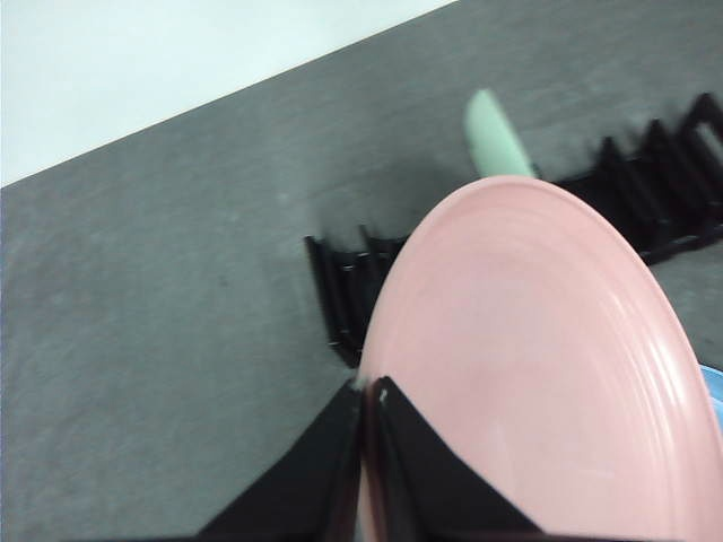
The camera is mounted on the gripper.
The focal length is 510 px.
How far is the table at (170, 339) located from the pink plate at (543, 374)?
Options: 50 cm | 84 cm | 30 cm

50 cm

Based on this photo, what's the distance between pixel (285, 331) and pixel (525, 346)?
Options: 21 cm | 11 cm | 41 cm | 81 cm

41 cm

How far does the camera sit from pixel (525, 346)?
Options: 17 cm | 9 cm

17 cm

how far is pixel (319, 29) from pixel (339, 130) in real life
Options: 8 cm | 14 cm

14 cm

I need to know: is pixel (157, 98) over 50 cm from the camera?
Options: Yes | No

Yes

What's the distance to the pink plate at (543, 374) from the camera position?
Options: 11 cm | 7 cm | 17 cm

17 cm

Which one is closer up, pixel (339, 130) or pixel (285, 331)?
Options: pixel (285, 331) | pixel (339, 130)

pixel (285, 331)

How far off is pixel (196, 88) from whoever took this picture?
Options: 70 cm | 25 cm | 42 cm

70 cm

